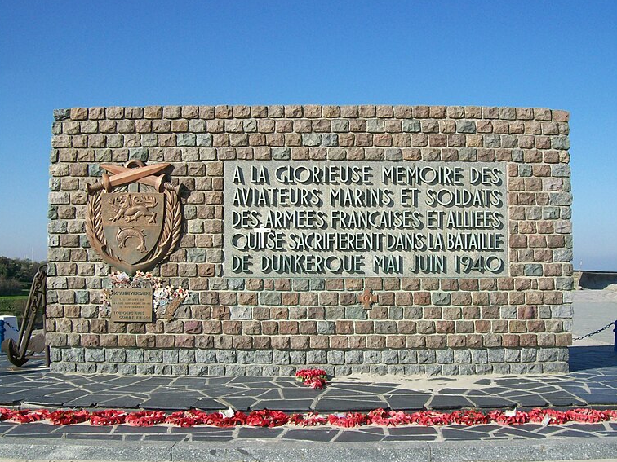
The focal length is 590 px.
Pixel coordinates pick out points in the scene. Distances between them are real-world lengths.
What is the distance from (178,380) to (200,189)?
8.88 ft

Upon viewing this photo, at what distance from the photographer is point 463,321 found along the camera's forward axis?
8.33 m

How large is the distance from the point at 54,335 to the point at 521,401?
6.43 meters

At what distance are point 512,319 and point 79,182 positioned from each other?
6592 mm

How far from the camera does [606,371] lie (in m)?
8.62

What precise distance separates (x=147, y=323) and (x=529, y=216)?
573cm

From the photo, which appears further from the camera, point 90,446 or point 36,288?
point 36,288

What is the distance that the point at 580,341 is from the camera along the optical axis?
12818 millimetres

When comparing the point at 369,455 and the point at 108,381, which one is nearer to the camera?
the point at 369,455

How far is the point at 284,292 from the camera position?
27.4 feet

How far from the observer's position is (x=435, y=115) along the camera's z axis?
335 inches

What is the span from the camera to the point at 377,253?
27.6 ft

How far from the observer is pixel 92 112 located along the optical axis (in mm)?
8707

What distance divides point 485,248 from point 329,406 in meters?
3.43

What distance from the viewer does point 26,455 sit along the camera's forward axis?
5.29m

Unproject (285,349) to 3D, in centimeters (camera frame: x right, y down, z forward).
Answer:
(-33, 168, 831)

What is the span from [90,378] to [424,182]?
547 centimetres

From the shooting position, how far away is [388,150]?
8512 mm

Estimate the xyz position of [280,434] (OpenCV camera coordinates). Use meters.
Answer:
(-0.27, 1.98, 5.70)

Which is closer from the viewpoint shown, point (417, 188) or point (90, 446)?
point (90, 446)

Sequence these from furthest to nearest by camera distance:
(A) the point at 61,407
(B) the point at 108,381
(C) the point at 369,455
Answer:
(B) the point at 108,381, (A) the point at 61,407, (C) the point at 369,455

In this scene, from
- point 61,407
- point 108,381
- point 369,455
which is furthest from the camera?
point 108,381

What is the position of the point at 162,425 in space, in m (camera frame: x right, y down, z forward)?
(-1.50, 2.00, 6.03)
